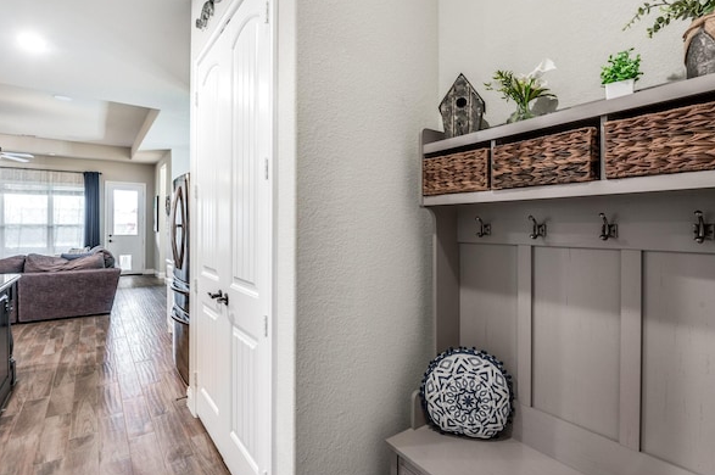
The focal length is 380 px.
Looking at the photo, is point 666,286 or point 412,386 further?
point 412,386

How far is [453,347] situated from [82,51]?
3.91 meters

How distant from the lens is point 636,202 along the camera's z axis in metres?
1.14

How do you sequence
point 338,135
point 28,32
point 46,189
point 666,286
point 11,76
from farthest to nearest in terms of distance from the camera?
point 46,189 > point 11,76 > point 28,32 > point 338,135 > point 666,286

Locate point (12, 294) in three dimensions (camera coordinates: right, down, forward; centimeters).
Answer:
(-280, 46, 295)

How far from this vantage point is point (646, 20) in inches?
45.0

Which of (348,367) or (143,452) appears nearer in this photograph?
(348,367)

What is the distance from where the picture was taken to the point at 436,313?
5.22 ft

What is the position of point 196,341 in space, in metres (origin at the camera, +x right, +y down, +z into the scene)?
(-1.06, 0.68, 2.42)

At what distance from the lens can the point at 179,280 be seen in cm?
305

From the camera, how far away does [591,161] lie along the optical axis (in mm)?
1036

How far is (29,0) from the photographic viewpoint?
8.34 ft

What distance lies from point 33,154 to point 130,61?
6398 millimetres

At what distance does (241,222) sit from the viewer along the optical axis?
1.70m

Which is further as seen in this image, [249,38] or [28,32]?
[28,32]

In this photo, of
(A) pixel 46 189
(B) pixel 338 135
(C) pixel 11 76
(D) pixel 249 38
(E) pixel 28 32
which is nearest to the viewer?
(B) pixel 338 135

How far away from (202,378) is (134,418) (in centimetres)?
62

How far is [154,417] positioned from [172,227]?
1.55 metres

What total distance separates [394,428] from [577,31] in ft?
5.27

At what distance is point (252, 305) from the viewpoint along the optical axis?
157 centimetres

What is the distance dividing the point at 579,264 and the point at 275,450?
1.26 metres

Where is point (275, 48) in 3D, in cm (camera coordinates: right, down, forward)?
(-30, -69, 138)

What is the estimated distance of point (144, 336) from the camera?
4282 mm
